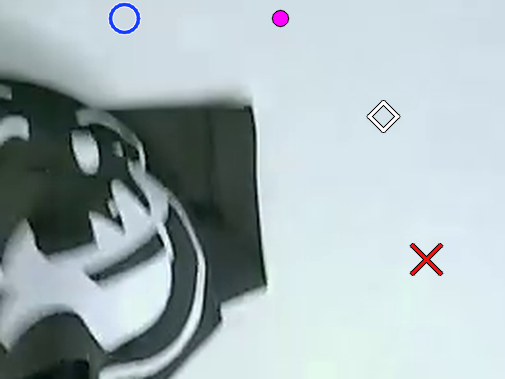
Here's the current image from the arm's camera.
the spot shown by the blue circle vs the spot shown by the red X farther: The spot shown by the red X
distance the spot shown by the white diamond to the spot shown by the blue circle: 11 cm
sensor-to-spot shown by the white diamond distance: 36 cm
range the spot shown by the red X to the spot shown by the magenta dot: 11 cm
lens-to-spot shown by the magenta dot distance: 35 cm
